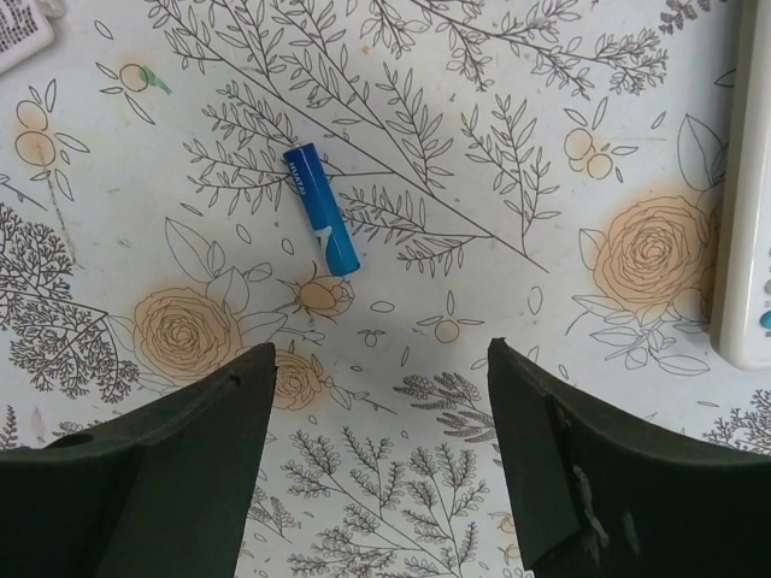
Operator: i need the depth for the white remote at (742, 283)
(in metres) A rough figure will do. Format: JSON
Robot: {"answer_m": 0.15}
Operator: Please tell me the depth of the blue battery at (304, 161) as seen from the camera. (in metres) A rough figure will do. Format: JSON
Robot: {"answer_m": 0.14}
